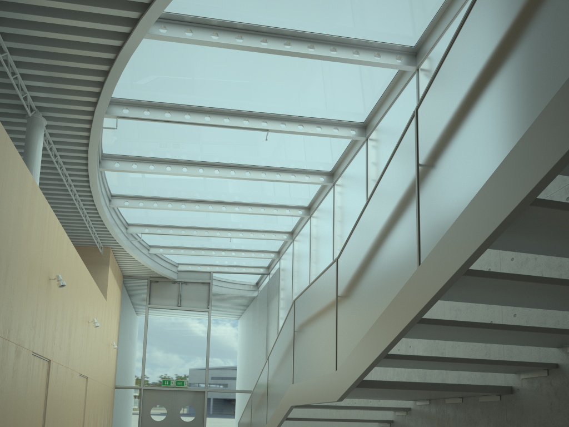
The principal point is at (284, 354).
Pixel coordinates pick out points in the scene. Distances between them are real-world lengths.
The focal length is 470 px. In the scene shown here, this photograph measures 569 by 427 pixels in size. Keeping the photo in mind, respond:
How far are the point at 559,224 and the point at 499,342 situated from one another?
56.0 inches

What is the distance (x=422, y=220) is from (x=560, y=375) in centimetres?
186

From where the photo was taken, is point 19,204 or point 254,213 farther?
point 254,213

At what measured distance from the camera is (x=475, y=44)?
7.41 feet

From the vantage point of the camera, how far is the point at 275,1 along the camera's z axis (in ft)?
17.5

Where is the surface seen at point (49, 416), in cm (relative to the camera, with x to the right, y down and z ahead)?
(-355, 93, 714)

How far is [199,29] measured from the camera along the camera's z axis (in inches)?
221

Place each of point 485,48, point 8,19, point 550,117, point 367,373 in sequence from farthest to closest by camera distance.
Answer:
point 8,19 → point 367,373 → point 485,48 → point 550,117

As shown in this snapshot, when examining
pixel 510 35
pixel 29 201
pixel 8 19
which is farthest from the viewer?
pixel 29 201

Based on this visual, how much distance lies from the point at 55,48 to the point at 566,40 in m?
5.52

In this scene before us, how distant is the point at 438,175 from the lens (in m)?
2.53

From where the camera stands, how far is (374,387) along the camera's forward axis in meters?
3.83

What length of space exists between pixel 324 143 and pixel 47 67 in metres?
4.52

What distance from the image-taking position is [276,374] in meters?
6.40

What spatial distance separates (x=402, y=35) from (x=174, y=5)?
9.17 ft

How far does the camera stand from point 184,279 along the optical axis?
15.5m

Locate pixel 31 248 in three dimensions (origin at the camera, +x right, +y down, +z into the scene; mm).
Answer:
(-3143, -1326, 5874)

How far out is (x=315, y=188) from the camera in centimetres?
1020

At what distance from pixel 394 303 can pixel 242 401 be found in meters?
12.8

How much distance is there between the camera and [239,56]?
6181mm

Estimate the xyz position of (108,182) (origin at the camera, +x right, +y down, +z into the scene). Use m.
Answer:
(-3.57, -3.50, 9.59)

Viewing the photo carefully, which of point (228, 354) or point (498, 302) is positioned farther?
point (228, 354)

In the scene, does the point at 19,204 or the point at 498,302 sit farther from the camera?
the point at 19,204
